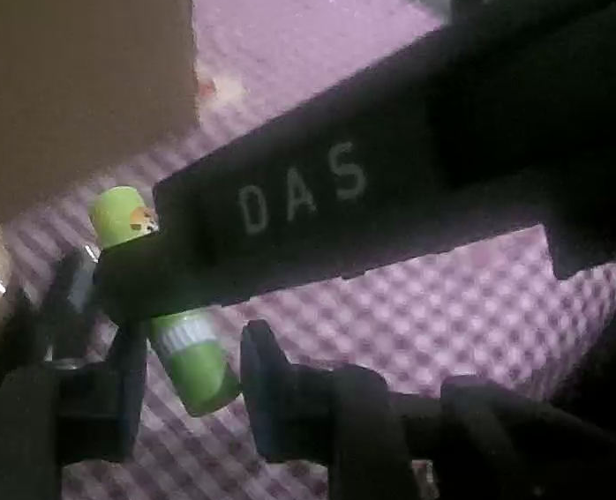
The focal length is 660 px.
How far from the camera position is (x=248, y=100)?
11.70 inches

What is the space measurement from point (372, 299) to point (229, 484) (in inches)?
3.22

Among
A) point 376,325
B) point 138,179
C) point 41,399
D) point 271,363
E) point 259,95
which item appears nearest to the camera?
point 41,399

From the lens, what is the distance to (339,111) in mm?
68

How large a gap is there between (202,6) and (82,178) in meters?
0.152

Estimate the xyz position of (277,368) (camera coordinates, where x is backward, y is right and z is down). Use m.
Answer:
(-0.115, -0.005, 0.021)

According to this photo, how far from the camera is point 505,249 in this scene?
24.3 centimetres

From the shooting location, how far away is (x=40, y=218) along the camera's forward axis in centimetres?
24.2

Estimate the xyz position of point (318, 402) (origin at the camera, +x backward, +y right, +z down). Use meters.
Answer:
(-0.104, 0.002, 0.025)

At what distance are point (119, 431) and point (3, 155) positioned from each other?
158 mm

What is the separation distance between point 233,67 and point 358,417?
253 mm

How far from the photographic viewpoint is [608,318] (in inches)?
9.63

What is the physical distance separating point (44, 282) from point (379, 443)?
0.172m

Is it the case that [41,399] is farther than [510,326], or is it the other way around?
[510,326]

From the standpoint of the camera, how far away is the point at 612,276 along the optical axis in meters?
0.250

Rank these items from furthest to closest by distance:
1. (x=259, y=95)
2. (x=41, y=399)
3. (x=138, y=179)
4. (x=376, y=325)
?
1. (x=259, y=95)
2. (x=138, y=179)
3. (x=376, y=325)
4. (x=41, y=399)

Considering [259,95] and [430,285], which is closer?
[430,285]

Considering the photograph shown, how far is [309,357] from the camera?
21.2cm

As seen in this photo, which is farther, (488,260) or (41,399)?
(488,260)

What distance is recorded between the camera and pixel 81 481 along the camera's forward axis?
176mm

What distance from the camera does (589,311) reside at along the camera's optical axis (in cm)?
24.1

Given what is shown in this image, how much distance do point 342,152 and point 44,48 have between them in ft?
0.568

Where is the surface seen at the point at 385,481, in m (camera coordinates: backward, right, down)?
(-0.075, 0.010, 0.028)
